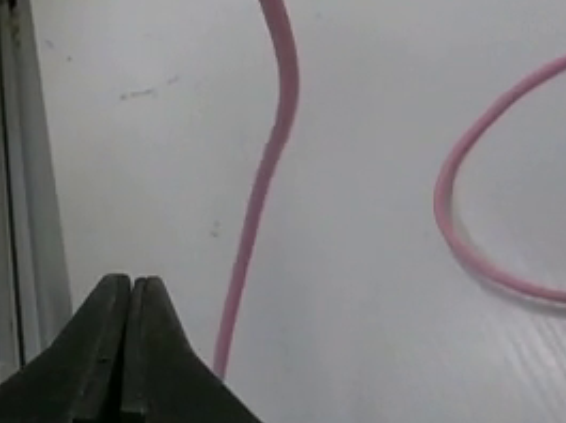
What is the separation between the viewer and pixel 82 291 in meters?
0.410

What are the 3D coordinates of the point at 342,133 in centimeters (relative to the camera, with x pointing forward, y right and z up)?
(39.2, 2.6, 3.6)

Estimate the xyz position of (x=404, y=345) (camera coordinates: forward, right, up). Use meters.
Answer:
(0.320, 0.044, -0.049)

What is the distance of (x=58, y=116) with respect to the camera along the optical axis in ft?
1.661

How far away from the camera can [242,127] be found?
0.424m

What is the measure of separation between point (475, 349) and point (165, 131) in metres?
0.215

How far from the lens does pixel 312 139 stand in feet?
1.304

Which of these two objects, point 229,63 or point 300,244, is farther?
point 229,63

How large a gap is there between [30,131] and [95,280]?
5.97 inches

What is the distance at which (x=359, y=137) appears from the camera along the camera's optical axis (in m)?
0.385

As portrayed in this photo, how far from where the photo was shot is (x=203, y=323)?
1.198 ft

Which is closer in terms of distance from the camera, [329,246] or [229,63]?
[329,246]

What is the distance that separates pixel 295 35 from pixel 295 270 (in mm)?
146

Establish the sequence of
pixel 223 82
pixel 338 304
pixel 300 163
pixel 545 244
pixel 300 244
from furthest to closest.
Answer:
pixel 223 82 → pixel 300 163 → pixel 300 244 → pixel 338 304 → pixel 545 244

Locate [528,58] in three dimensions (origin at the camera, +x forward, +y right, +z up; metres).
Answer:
(0.369, 0.102, 0.065)

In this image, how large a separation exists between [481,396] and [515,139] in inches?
4.26

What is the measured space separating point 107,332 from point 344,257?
246mm

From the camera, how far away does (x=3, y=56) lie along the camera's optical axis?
23.34 inches

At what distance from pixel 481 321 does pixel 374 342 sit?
3.9 cm

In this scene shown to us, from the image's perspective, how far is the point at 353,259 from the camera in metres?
0.350

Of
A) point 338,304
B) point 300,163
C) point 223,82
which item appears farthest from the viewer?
point 223,82

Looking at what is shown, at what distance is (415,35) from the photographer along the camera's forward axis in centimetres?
40.6
